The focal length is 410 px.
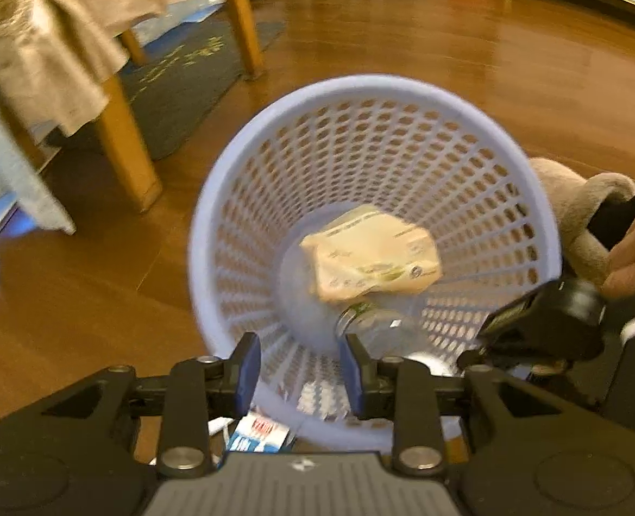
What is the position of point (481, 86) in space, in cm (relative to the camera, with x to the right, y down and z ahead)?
(34.0, -35.0, 73.6)

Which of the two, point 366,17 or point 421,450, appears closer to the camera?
point 421,450

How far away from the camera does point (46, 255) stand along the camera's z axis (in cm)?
55.3

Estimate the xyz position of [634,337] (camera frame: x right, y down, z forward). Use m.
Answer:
(0.127, 0.032, 0.124)

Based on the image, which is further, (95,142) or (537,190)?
(95,142)

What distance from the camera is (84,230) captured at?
1.888 feet

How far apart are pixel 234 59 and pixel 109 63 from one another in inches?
22.68

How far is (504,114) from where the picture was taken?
2.225 feet

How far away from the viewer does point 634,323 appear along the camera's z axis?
12.7cm

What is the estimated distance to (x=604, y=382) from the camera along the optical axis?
162 mm

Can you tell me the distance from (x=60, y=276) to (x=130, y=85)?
0.540 metres

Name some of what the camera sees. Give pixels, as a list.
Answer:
- basket (259,160)

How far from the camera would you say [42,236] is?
57.9 cm

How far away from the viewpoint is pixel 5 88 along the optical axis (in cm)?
39.4

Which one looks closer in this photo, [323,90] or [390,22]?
[323,90]

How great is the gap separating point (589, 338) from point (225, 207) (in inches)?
8.50

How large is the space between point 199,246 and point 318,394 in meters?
0.126

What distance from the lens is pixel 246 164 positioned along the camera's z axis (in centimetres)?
25.2
